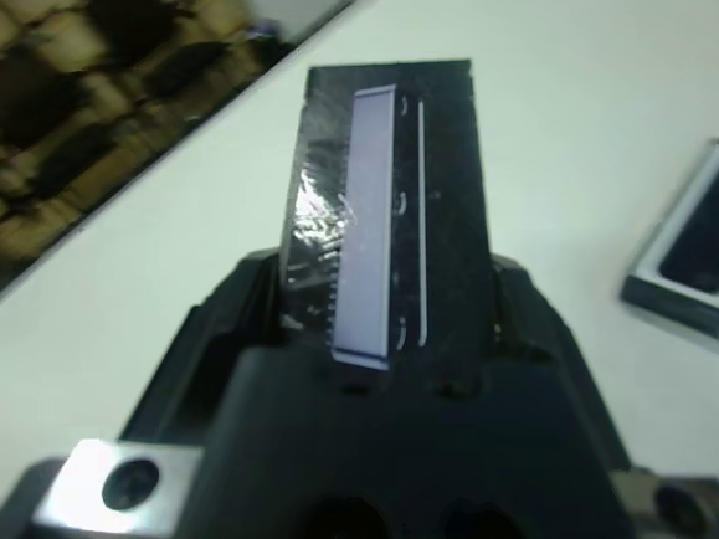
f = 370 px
How wide is the lid at (386, 226), so I know how far to open the claw?
A) 2.5 cm
B) 3.6 cm
C) 7.8 cm
D) 5.3 cm
=> D)
Estimate the camera's range to the lid at (386, 226).
A) 16.8 cm
B) 9.5 cm
=> B)
